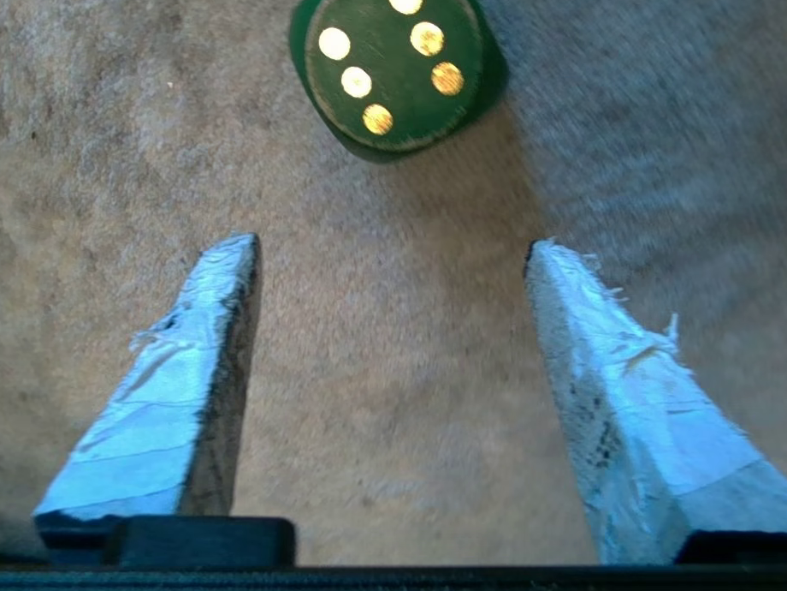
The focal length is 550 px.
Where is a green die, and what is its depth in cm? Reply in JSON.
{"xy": [396, 55], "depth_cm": 14.0}
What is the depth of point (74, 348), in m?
0.278
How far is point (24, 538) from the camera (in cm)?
37.1
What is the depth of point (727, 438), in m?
0.081
